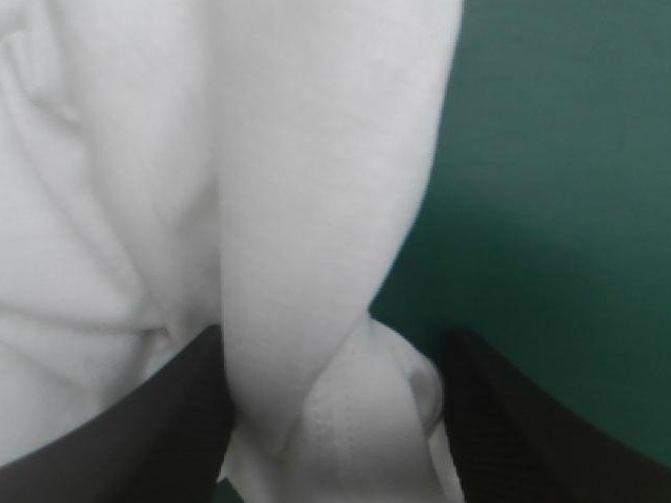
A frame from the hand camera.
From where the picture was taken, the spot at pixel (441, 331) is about 12 centimeters away.
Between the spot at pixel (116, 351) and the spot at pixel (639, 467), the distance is 11 centimeters.
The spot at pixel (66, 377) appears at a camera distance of 13 centimeters.
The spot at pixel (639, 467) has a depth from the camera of 7 centimeters.
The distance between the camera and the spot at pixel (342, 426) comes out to 11 centimeters.
